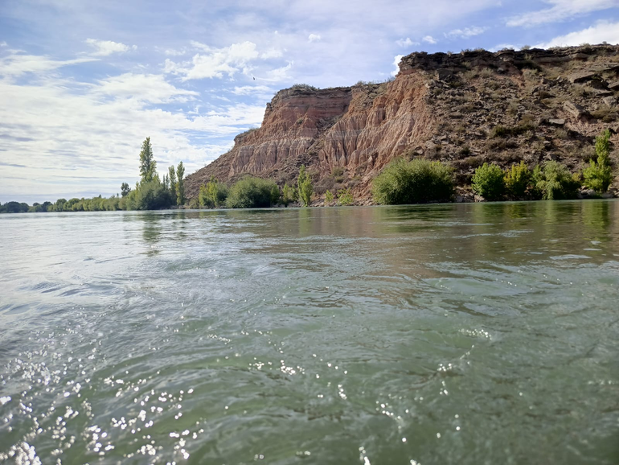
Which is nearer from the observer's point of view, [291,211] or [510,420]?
[510,420]

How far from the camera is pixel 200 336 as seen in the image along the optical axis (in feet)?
13.7

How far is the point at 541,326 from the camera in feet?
13.2

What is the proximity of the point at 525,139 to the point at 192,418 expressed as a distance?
210 feet

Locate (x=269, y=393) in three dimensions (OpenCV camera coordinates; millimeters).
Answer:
(-289, 1169, 2939)

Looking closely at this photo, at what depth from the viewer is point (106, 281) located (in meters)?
7.41

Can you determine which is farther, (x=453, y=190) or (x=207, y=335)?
(x=453, y=190)

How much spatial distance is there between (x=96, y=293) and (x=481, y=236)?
399 inches

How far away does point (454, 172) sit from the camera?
55594mm

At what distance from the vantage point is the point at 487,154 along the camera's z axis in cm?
5609

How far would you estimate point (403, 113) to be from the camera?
6831cm

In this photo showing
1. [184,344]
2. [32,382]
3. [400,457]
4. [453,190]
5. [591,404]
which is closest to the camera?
[400,457]

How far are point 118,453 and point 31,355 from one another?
220 centimetres

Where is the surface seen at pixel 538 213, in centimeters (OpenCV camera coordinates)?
(1259, -104, 2231)

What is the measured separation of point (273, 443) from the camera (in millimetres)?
2367

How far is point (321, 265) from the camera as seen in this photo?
8.21 meters

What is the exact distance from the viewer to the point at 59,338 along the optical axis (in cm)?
435

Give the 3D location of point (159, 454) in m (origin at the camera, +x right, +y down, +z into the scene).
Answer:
(-0.85, 1.27, 2.31)

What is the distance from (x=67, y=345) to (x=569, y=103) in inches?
2796

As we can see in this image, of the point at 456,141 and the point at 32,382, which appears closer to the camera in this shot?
the point at 32,382

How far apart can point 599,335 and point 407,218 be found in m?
20.1

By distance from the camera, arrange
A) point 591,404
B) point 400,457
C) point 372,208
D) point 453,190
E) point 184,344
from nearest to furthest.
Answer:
point 400,457 < point 591,404 < point 184,344 < point 372,208 < point 453,190

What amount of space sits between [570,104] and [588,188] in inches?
697
